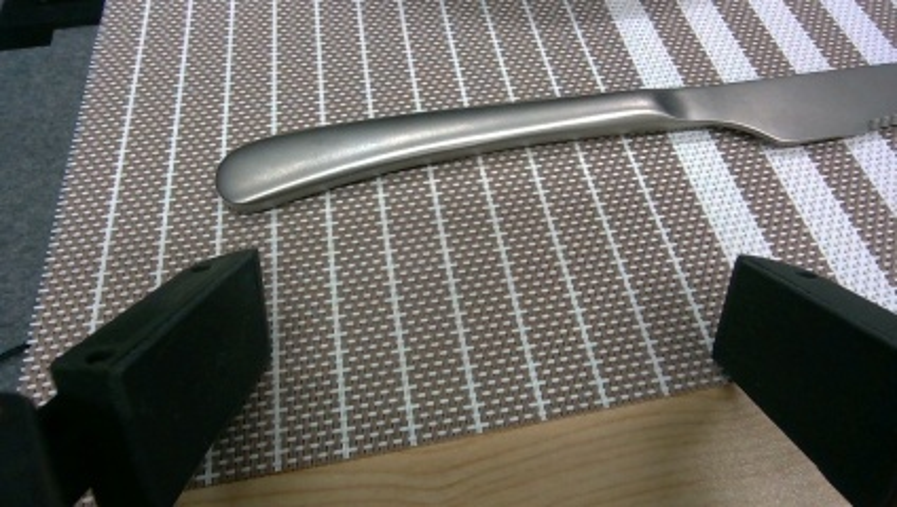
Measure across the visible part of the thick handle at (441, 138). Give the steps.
True size ≈ 11.5 cm
Edges: (216, 183), (673, 93)
Apparent size = sqrt((673 - 216)^2 + (183 - 93)^2) = 466 px
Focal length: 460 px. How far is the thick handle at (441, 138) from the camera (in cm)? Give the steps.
Distance from the camera = focal length * true size / apparent size = 460 * 11.5 / 466 = 11.4 cm
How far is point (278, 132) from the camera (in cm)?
11.8
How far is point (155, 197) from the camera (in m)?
0.109
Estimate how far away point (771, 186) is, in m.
0.113
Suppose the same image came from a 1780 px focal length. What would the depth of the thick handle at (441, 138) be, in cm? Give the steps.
Distance from the camera = focal length * true size / apparent size = 1780 * 11.5 / 466 = 43.9 cm
